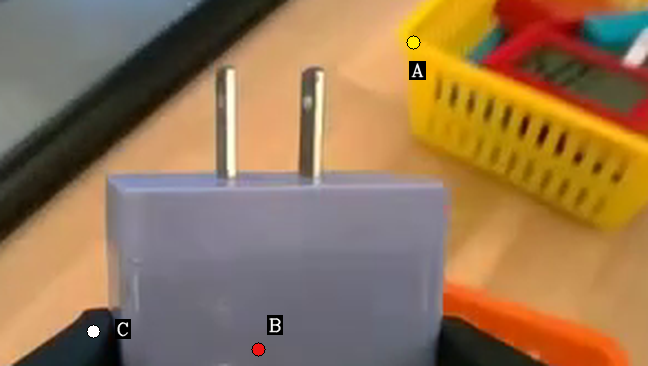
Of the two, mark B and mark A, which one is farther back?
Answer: Mark A is the farther one.
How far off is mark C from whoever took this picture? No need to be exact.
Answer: Roughly 92 mm.
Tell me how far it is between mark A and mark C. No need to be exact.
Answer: 211 mm
